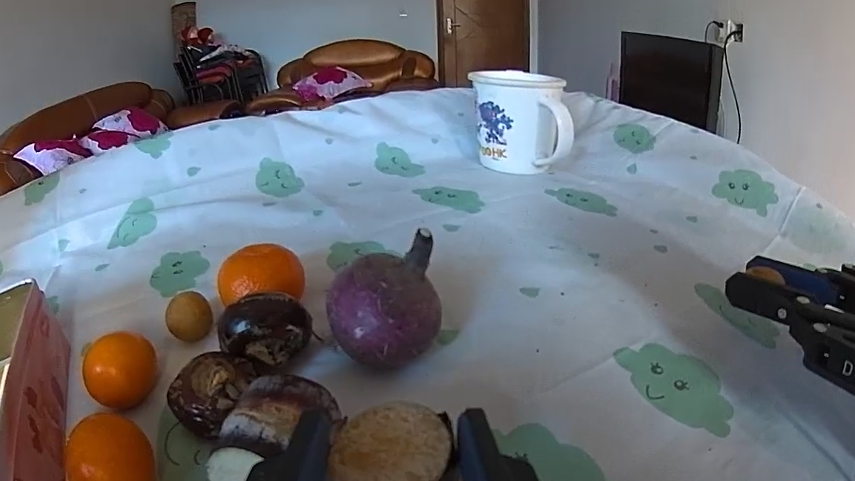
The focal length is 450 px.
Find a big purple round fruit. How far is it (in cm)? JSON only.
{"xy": [383, 309], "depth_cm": 17.7}
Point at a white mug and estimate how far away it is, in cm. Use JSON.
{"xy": [516, 119], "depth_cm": 38.6}
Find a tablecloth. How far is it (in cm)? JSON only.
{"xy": [552, 276], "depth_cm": 25.7}
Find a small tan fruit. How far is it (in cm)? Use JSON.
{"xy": [187, 315], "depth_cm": 21.3}
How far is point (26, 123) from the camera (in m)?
1.87
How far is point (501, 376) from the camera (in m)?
0.19
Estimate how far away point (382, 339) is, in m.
0.18
